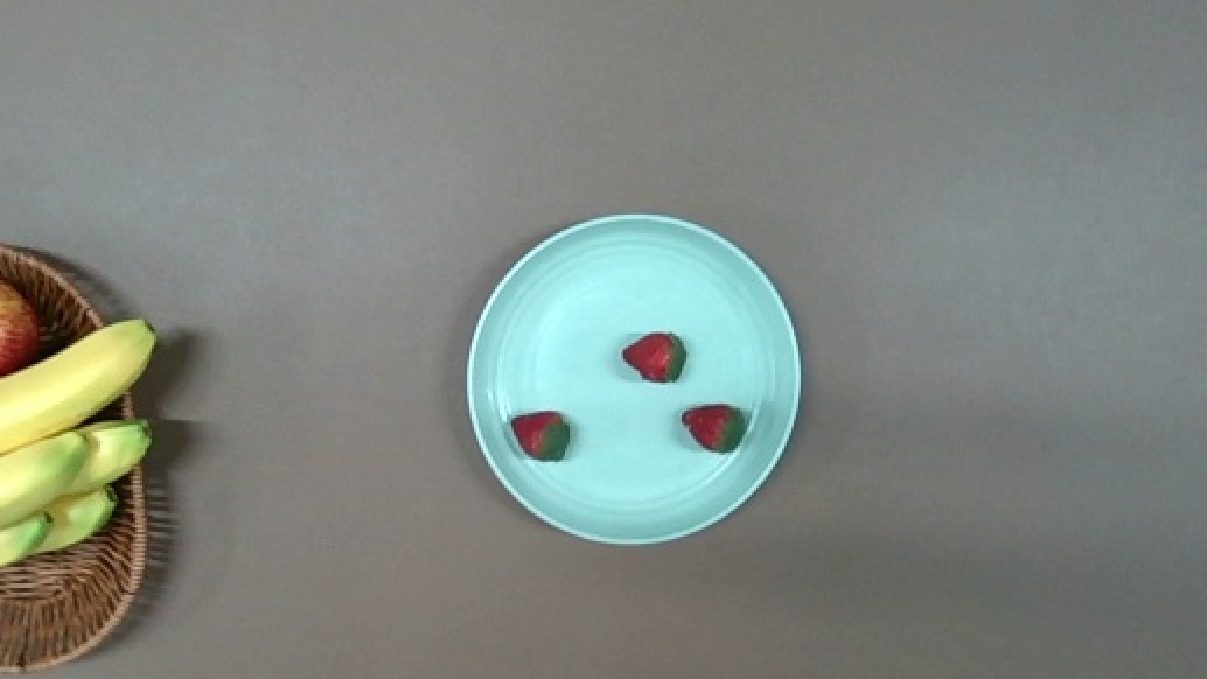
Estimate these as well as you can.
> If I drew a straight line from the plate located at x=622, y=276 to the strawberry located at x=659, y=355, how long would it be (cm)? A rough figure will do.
approximately 6 centimetres
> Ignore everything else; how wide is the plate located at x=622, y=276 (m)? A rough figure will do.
approximately 0.20 metres
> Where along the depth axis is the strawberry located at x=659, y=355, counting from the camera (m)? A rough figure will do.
approximately 0.53 metres
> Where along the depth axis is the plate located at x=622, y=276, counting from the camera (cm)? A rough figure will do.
approximately 55 centimetres
